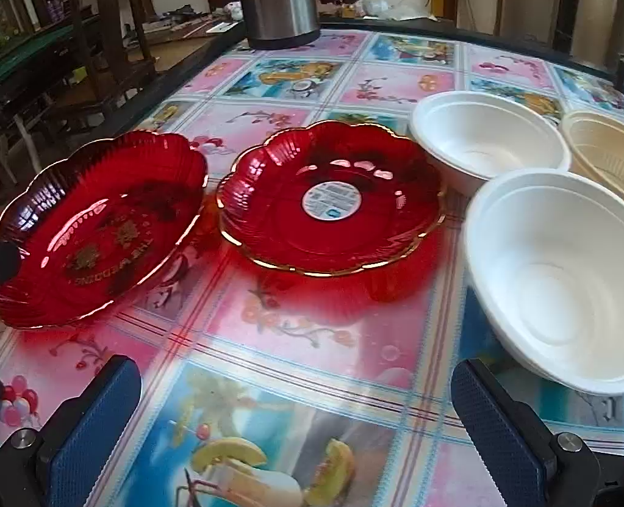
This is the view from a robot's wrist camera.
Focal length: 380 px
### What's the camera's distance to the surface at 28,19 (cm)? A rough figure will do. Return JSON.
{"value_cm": 201}

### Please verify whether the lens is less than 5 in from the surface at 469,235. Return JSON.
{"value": false}

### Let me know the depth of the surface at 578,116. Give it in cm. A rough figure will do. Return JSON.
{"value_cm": 27}

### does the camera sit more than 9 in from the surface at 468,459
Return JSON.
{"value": false}

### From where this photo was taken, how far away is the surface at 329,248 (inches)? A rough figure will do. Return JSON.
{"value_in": 10}

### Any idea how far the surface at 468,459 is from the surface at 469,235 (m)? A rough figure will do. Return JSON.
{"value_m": 0.11}

